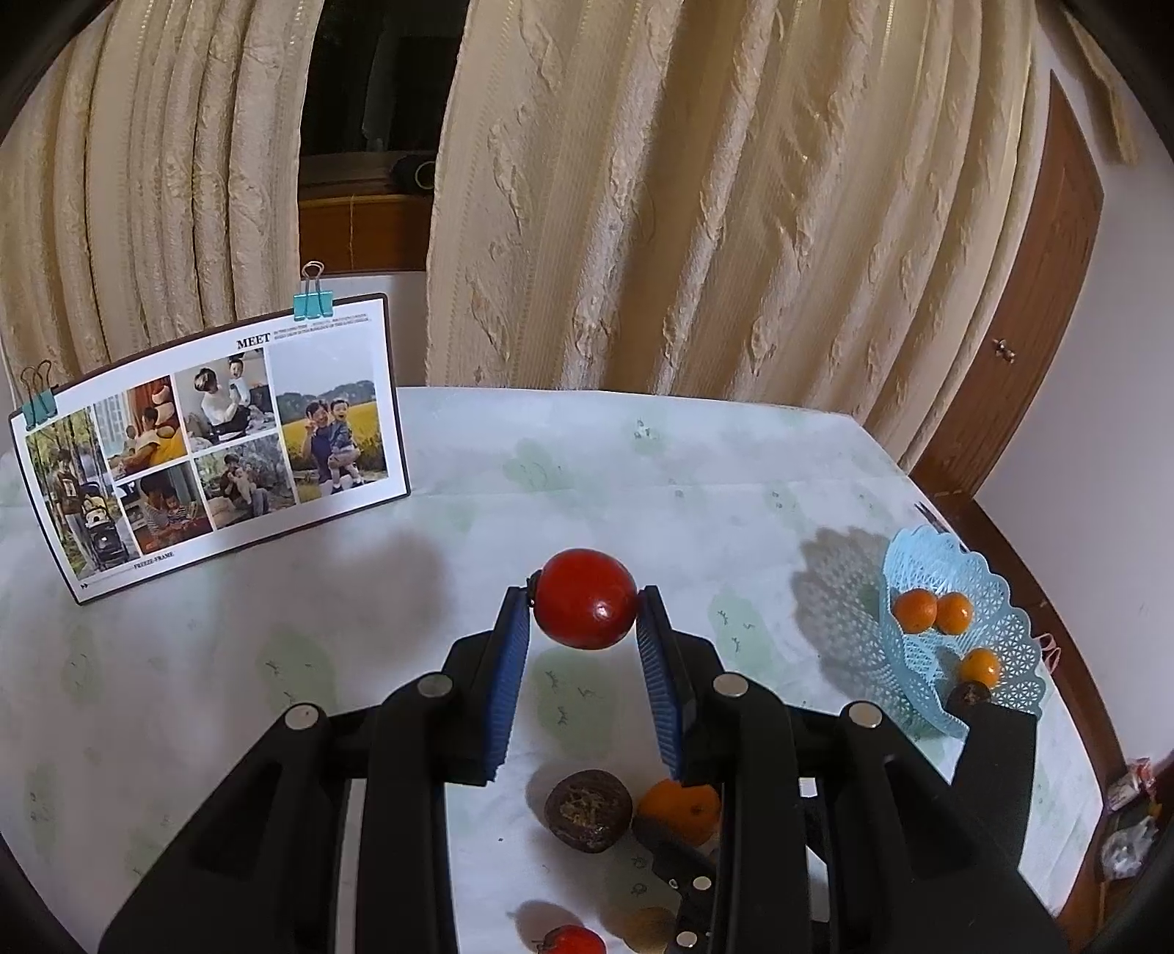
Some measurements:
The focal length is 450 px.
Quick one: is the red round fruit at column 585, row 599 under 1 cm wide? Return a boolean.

False

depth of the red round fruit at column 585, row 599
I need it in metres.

Approximately 0.112 m

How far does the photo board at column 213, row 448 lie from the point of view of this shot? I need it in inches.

Approximately 8.2 in

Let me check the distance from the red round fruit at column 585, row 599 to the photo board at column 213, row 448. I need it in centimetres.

Approximately 25.2 cm

